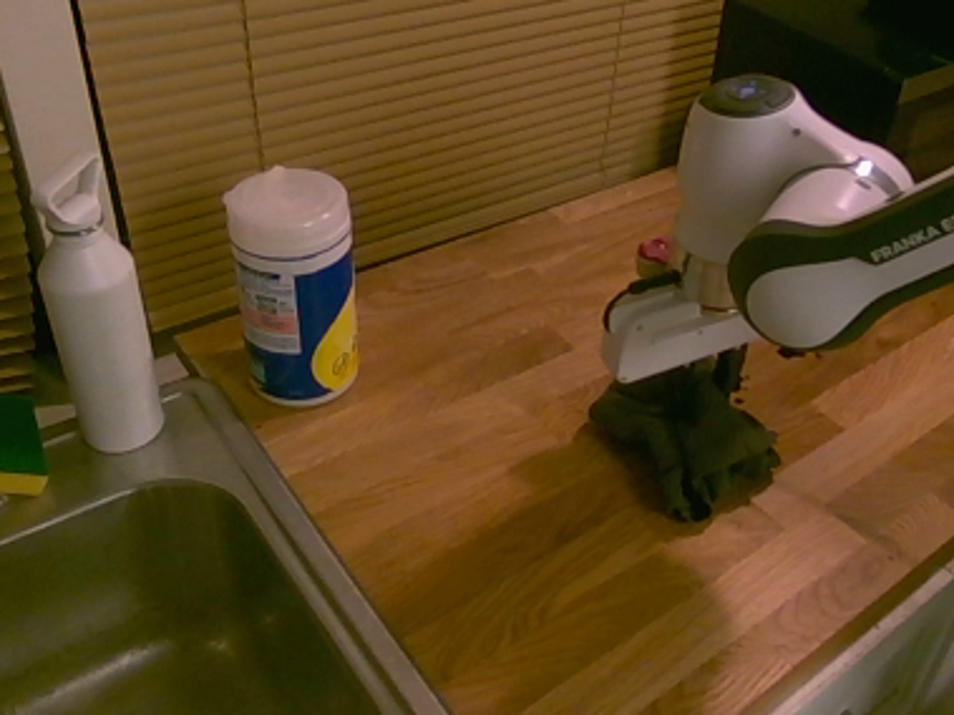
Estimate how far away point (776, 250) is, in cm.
65.4
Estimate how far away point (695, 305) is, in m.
0.827
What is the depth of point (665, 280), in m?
0.814
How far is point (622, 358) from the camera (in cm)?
83.2
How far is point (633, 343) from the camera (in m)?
0.824
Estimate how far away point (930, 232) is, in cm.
59.8
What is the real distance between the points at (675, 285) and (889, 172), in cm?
19.7
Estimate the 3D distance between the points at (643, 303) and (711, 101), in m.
0.178
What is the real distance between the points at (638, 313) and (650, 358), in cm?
5.6
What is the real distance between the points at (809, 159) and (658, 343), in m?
0.209
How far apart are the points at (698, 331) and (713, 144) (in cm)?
19.1
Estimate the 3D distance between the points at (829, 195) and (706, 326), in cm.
20.2
